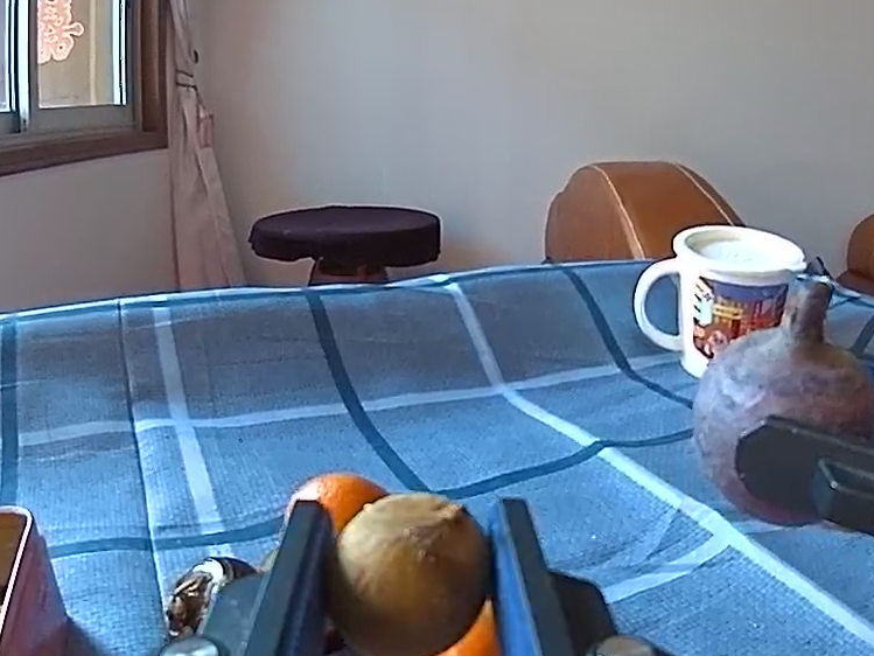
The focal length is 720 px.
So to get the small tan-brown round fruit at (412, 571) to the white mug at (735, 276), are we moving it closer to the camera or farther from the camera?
Farther
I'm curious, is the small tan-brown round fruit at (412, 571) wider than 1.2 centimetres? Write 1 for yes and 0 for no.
1
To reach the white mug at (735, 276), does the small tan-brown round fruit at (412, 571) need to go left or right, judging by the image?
Right
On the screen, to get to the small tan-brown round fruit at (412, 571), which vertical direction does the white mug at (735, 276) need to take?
Down
